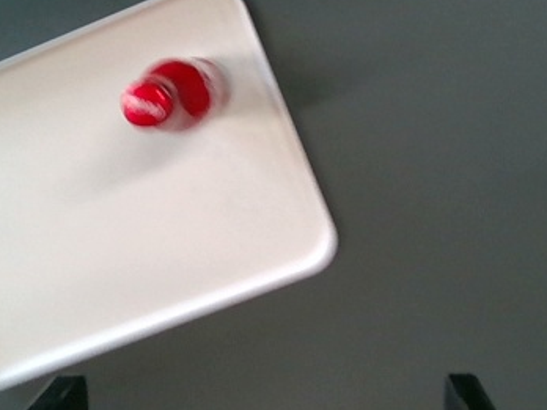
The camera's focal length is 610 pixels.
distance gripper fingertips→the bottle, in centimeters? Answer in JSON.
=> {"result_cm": 30}
